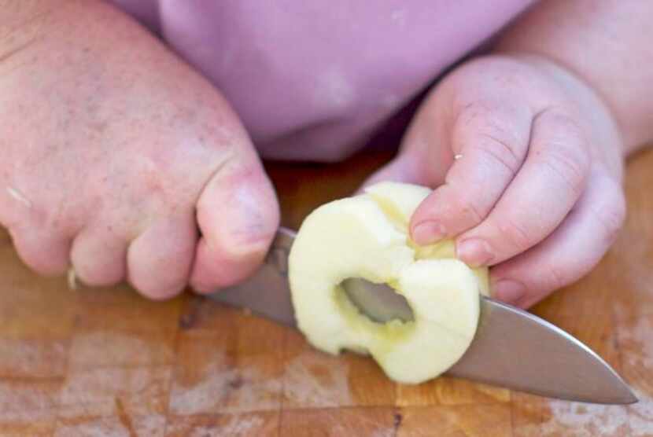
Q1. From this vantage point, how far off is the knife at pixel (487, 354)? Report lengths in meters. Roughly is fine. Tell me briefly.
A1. In camera coordinates, the knife at pixel (487, 354) has a depth of 0.63 meters.

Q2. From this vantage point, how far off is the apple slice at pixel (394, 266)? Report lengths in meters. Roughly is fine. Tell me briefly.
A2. In camera coordinates, the apple slice at pixel (394, 266) has a depth of 0.62 meters.

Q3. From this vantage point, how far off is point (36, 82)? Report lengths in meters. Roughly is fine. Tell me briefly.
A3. In camera coordinates, point (36, 82) has a depth of 0.67 meters.

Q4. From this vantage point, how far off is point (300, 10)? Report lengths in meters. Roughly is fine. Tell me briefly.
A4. In camera coordinates, point (300, 10) has a depth of 0.69 meters.

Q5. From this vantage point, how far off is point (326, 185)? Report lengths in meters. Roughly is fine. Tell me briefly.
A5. In camera coordinates, point (326, 185) has a depth of 0.75 meters.

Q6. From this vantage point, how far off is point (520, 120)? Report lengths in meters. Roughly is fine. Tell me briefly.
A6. In camera coordinates, point (520, 120) has a depth of 0.66 meters.

